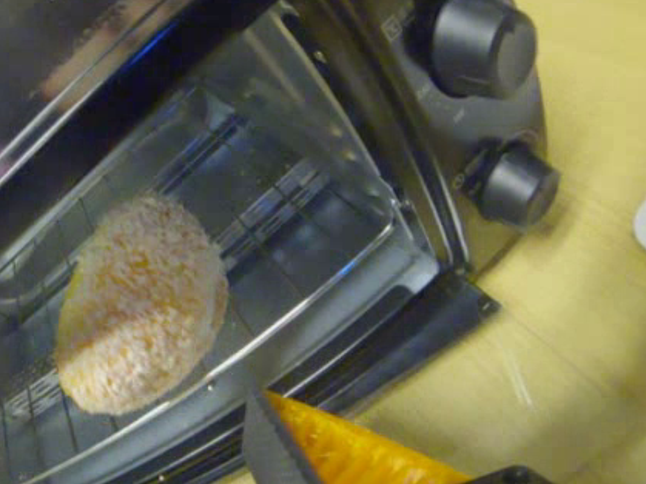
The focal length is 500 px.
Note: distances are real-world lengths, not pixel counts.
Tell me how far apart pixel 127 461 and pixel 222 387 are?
0.207ft

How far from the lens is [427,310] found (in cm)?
21.3

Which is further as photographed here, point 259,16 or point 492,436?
point 492,436

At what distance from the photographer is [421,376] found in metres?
0.23

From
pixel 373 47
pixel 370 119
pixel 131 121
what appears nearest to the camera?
pixel 131 121

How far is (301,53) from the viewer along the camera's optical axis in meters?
0.12

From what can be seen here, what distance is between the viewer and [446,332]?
21.0cm

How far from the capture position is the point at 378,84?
0.433ft

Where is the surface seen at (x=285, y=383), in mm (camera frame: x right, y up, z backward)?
(-12, -68, -209)

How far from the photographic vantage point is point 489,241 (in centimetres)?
21.5

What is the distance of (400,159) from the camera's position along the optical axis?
15.9 cm

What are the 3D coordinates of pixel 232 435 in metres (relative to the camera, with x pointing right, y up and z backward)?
(-0.033, -0.096, -0.203)

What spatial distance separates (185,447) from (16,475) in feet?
0.34

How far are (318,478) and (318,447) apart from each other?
19 millimetres

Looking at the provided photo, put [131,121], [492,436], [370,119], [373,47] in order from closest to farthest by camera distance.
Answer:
[131,121] → [373,47] → [370,119] → [492,436]

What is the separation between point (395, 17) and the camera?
11.9 cm

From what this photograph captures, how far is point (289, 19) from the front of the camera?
11.3 centimetres

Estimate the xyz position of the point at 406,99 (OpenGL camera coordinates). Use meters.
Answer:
(0.026, 0.045, -0.139)

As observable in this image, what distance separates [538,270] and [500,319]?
3.3cm

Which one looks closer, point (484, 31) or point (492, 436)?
point (484, 31)

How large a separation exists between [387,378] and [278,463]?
10.0 cm

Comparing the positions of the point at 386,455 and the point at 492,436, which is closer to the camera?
the point at 386,455

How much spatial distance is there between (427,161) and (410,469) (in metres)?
0.10
